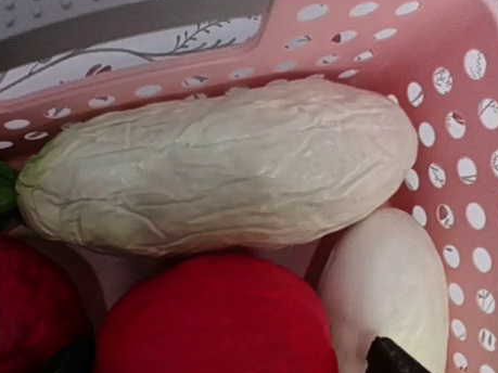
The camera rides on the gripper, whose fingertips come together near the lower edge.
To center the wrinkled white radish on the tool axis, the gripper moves 0 centimetres to the left and 4 centimetres up.
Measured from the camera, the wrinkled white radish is 10 centimetres away.
